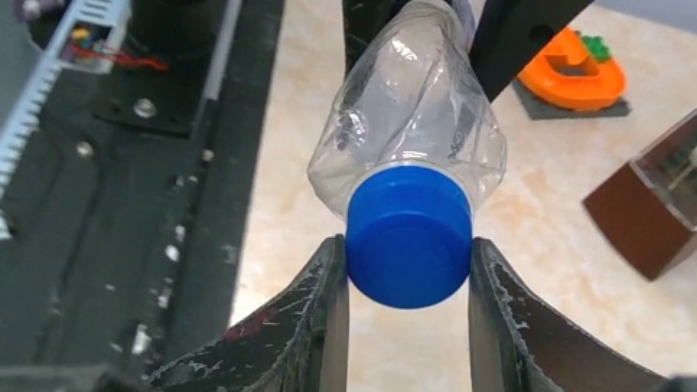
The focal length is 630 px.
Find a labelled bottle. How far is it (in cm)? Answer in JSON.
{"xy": [406, 167], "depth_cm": 15.6}
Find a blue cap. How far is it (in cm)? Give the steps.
Location: (410, 215)
Opposite edges: (347, 237), (471, 237)
Size in the image = 471 - 347 = 124 px
True size ≈ 2.8 cm
Depth = focal length · true size / size in the image = 630 · 2.8 / 124 = 14.2 cm
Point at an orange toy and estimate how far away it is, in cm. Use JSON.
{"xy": [572, 75], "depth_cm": 66.6}
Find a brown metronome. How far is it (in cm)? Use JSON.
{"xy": [670, 196], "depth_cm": 50.3}
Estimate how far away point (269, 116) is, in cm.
51.2
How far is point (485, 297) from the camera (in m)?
0.114
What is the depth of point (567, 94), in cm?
61.9
